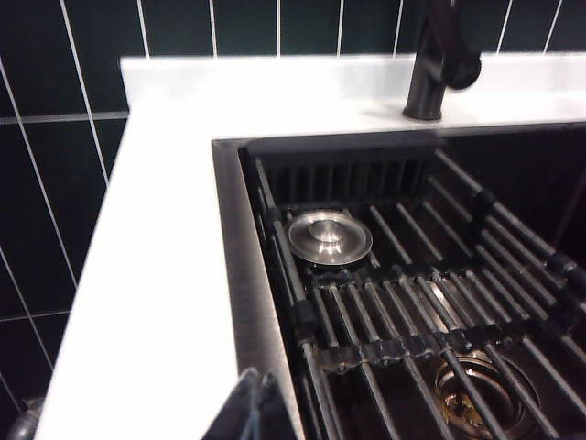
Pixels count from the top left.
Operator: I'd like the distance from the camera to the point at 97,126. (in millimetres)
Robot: 510 mm or so.
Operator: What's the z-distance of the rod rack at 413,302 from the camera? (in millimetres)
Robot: About 341 mm from the camera.
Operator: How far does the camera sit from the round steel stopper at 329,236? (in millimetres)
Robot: Roughly 386 mm from the viewpoint.
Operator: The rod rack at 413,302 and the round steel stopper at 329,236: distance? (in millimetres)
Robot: Just about 96 mm.
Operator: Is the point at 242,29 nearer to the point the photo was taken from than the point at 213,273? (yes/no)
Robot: no
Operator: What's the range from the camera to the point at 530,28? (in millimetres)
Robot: Roughly 575 mm.
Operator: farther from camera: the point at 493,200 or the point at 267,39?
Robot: My answer is the point at 267,39.
